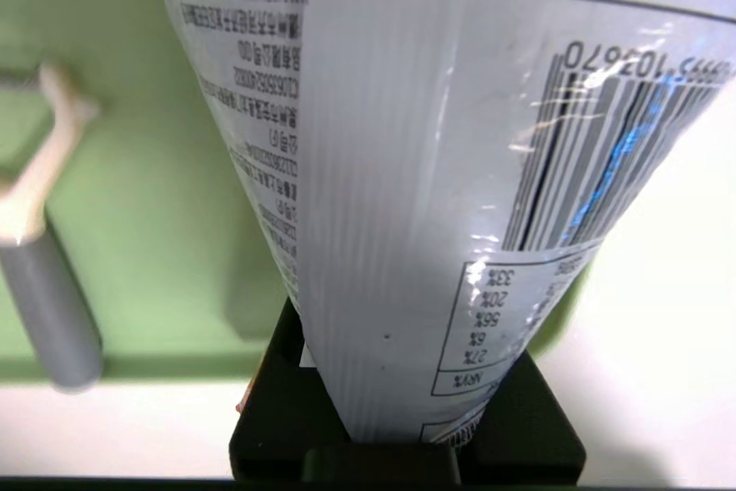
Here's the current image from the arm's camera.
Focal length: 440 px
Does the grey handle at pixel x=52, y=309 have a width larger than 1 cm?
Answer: Yes.
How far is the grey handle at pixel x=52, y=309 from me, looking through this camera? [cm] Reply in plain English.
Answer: 16.9 cm, roughly.
